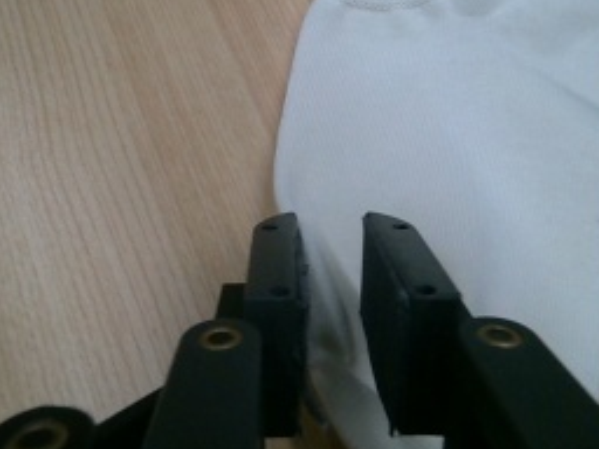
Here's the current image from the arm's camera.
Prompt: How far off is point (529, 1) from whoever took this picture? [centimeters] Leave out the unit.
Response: 13.9

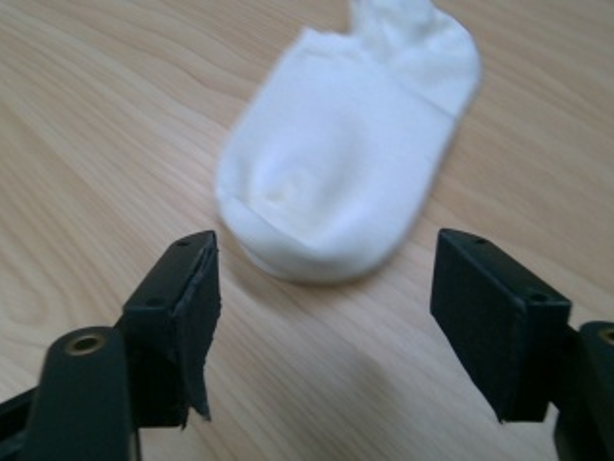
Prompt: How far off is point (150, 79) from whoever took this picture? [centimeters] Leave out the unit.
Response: 19.0

